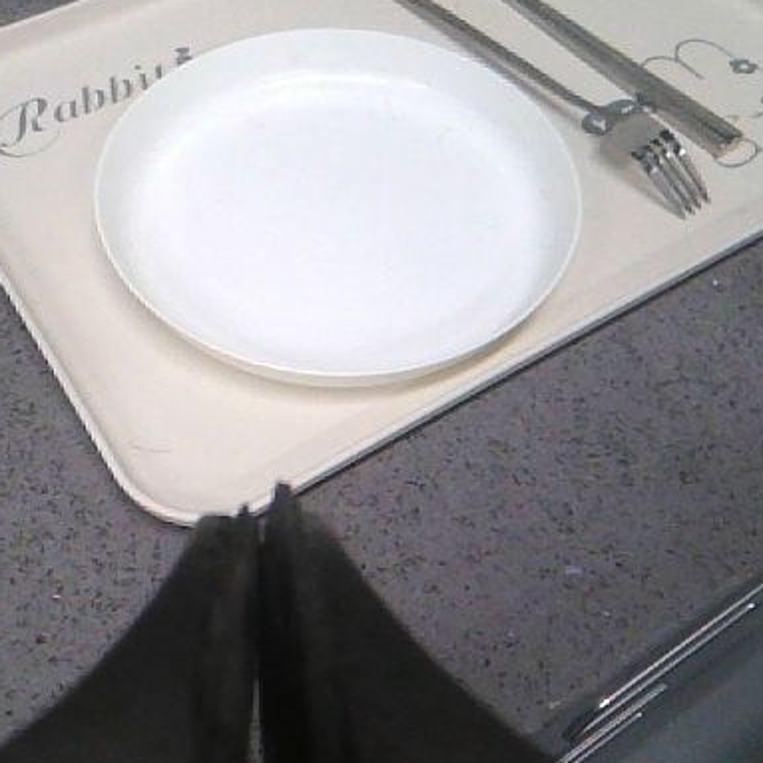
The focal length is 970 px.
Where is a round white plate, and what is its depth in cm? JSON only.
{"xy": [337, 206], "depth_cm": 38.7}
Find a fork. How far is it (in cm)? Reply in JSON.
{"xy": [630, 132], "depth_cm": 39.8}
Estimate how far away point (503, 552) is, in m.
0.30
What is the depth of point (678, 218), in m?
0.38
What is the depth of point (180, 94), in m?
0.41
